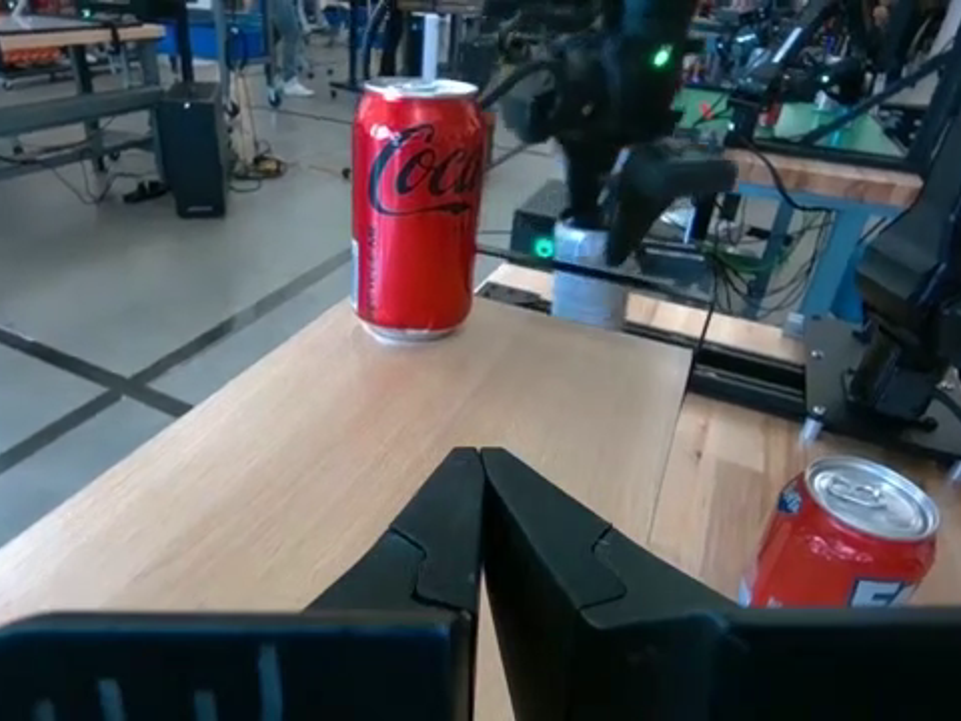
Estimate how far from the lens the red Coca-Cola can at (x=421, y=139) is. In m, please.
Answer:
0.258 metres
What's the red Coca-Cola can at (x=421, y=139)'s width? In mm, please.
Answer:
54 millimetres
